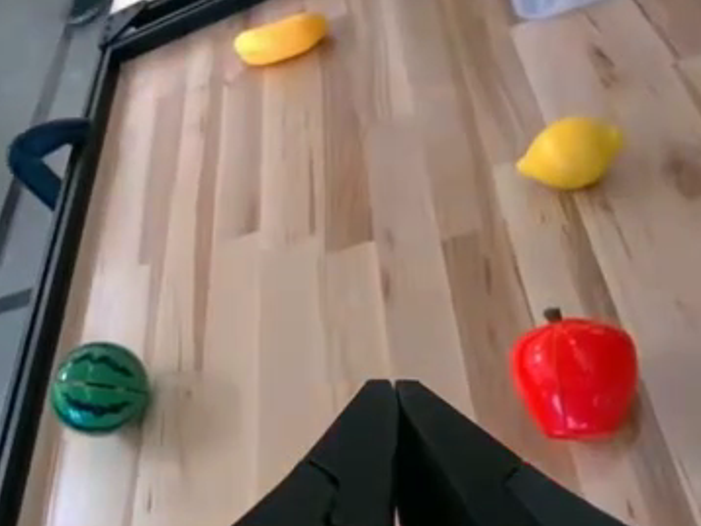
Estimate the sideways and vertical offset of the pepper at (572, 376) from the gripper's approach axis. right by 3.7 in, down by 3.0 in
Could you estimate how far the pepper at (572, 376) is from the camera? 11.6 in
